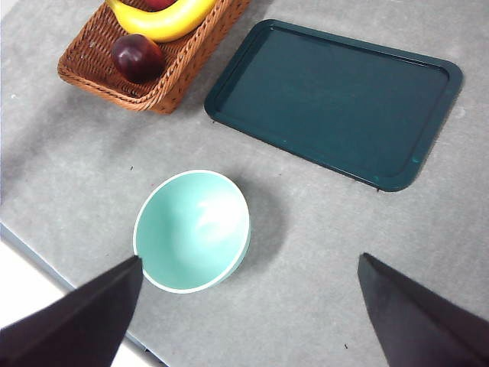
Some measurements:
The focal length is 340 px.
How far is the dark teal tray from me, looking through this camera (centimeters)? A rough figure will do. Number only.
39
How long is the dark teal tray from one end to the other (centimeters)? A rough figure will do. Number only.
27
